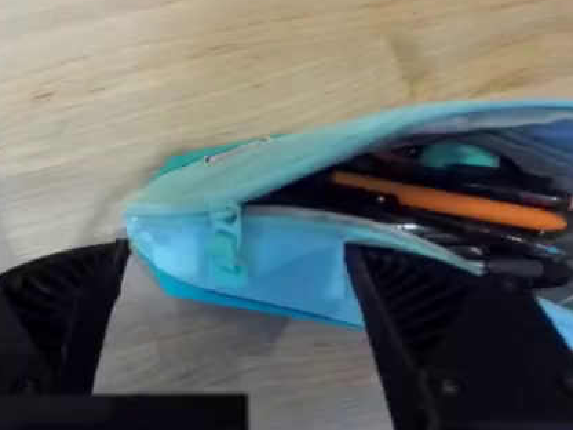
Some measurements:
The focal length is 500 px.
Pixel x=303, y=123 and pixel x=192, y=259: which one is nearer to the camera? pixel x=192, y=259
Pixel x=110, y=80 further away than pixel x=391, y=261? yes
Does pixel x=350, y=331 fall at a range of less than 20 inches from the camera? yes
At what distance from the camera does pixel x=221, y=69 appear? Use inches. Digits only. 11.1
Quick check: how far is pixel x=350, y=331 from pixel x=221, y=69? Use inches. Digits only. 6.4
how far is pixel x=391, y=261 from pixel x=303, y=123 in real life
Use inches. Digits only. 5.4
Is the separation between pixel x=57, y=80 and the camera under 26 inches? yes
